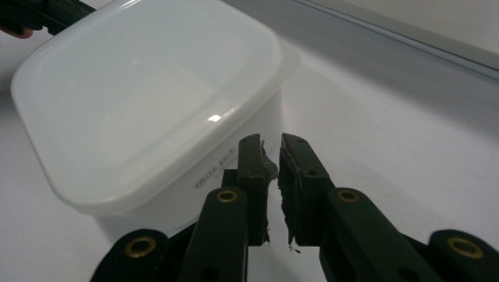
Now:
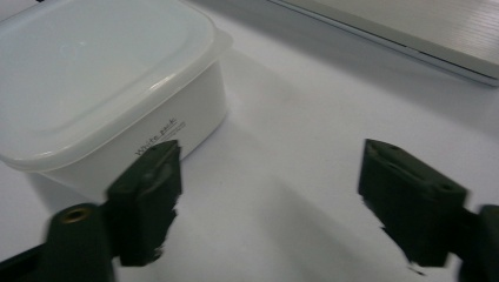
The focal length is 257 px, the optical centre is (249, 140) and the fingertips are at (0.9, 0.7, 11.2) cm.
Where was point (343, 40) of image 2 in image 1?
[411, 59]
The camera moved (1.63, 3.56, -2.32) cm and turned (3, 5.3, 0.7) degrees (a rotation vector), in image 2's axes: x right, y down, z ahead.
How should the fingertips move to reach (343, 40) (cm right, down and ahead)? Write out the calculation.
Same point in image 1: (411, 59)
Lens distortion: small
Without the rotation = (411, 59) rotated by (-3, -5.3, -0.7) degrees = (377, 76)
Shift in y = 76 - 40 = 36 px
Pixels from centre = 76 - 140 = -64 px
Depth = (focal length * move down - pixels from centre * move ahead) / shift = (257 * 3.56 - (-64) * (-2.32)) / 36 = (914.92 - 148.48) / 36 = 766.44 / 36 = 21.3 cm
Right of the camera: about 7.9 cm
Down from the camera: about -8.4 cm
Offset = (right, down, depth) - fingertips = (7.9, -8.4, 21.3) - (0.9, 0.7, 11.2) = (7.0, -9.1, 10.1) cm
Between the fingers? no
